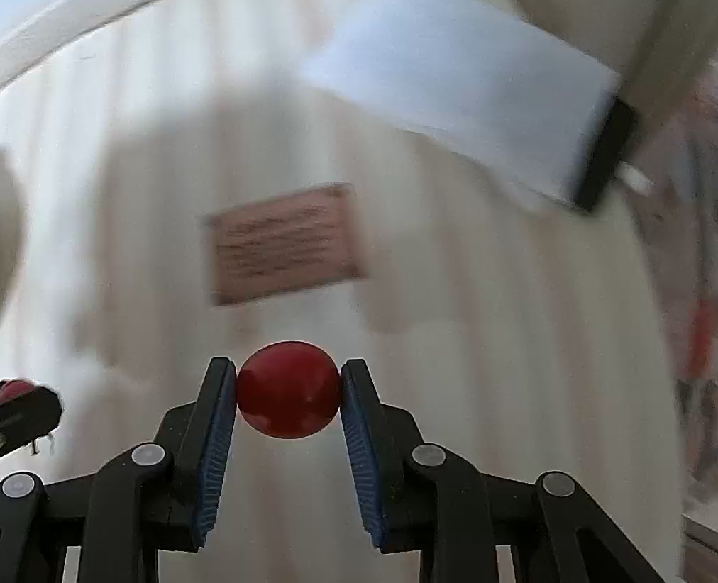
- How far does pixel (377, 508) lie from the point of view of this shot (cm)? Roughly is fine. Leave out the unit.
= 7
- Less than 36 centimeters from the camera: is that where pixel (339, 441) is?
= Yes
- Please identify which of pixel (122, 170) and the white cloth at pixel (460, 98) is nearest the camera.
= white cloth at pixel (460, 98)
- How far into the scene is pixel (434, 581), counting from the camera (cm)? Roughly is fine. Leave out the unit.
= 5
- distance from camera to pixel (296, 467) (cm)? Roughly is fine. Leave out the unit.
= 18
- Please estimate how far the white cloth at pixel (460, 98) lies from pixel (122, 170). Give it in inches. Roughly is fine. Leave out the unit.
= 8
